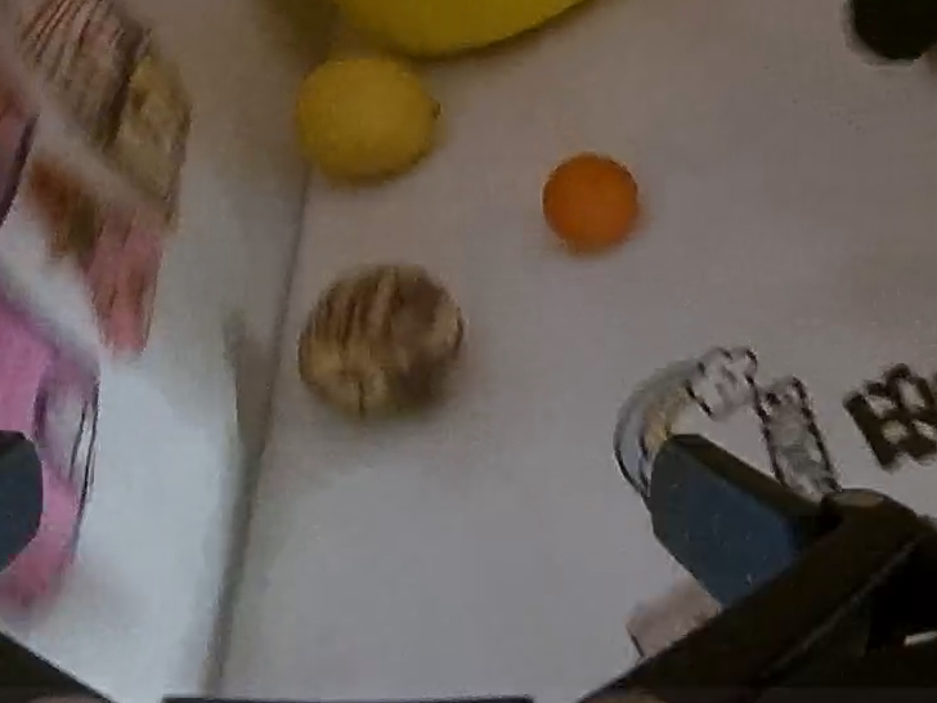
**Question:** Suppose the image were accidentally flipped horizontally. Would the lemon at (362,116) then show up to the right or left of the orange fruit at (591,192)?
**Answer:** right

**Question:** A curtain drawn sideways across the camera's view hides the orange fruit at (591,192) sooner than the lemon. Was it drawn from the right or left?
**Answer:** right

